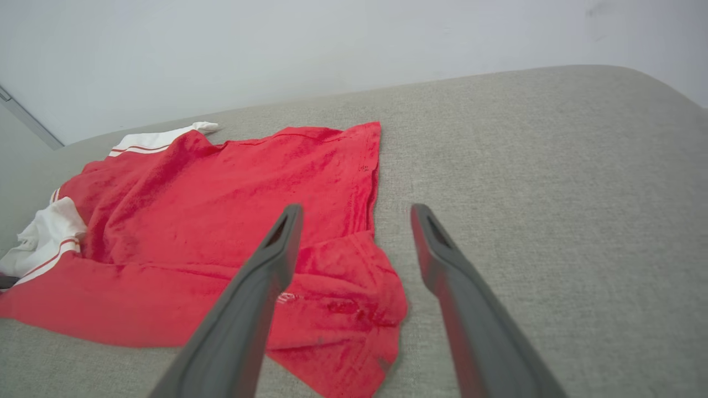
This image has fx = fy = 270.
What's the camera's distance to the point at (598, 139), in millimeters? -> The depth is 238 millimeters.
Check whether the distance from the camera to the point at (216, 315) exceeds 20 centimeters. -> Nope.
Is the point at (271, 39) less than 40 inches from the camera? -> Yep.
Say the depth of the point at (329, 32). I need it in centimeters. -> Close to 52.2 centimeters.
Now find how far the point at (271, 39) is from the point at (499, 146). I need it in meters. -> I get 0.498 meters.
